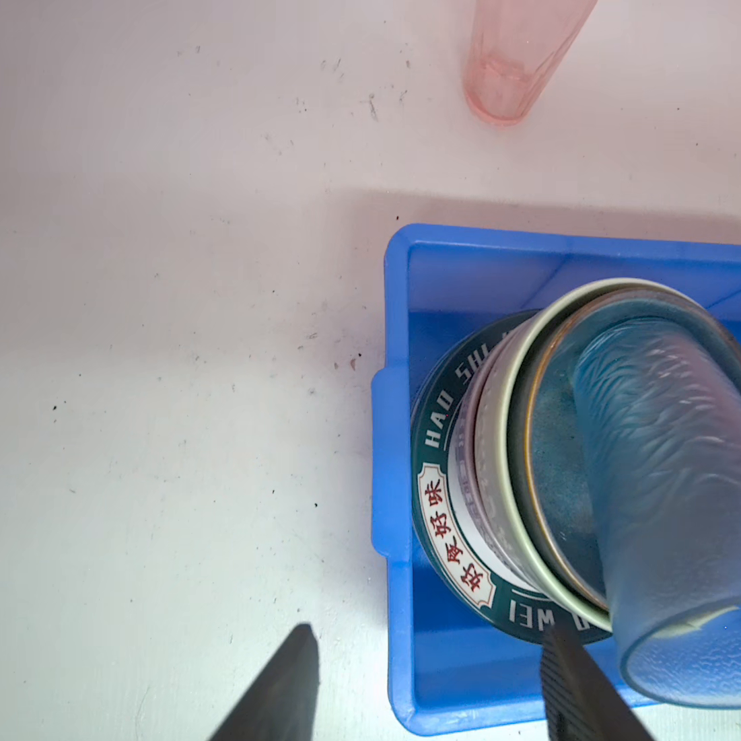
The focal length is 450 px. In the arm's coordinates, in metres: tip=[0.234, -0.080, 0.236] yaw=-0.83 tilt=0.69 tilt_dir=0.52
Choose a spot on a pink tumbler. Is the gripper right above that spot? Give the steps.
Pink tumbler: at (523, 35)
Where the gripper would land: (366, 544)
Error right in the image: about 0.091 m
Error up in the image: about 0.310 m
Image right, in the arm's axes = (cos(yaw), sin(yaw)) = (cos(-0.83), sin(-0.83)) = (0.675, -0.738)
Image up, in the arm's axes = (-sin(yaw), cos(yaw)) = (0.738, 0.675)
Move = error right * image right + error up * image up = 0.091 * (0.675, -0.738) + 0.310 * (0.738, 0.675) = (0.290, 0.142) m
Target = tip + move = (0.234, -0.080) + (0.290, 0.142) = (0.524, 0.062) m
Length of the move = sqrt(0.290^2 + 0.142^2) = 0.323 m
Lined up (within 0.02 m)? 0.323 >= 0.02, so no
